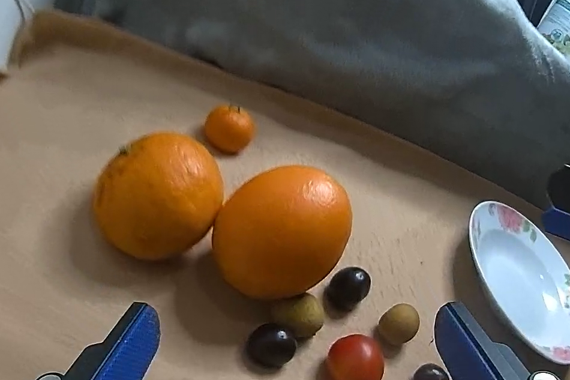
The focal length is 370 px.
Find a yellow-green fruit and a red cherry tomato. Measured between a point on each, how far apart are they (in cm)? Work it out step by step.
Yellow-green fruit: at (303, 314), depth ≈ 18.8 cm
Red cherry tomato: at (356, 361), depth ≈ 17.3 cm
Difference across the image ≈ 3.4 cm
Depth difference = 18.8 - 17.3 = 1.5 cm
Distance = √(difference across the image² + depth difference²) = √(3.4² + 1.5²) = 3.7 cm
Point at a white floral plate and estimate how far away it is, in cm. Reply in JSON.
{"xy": [530, 285], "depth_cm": 31.4}
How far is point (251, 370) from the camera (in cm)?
17.1
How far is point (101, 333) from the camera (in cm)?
15.0
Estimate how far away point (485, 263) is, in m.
0.30
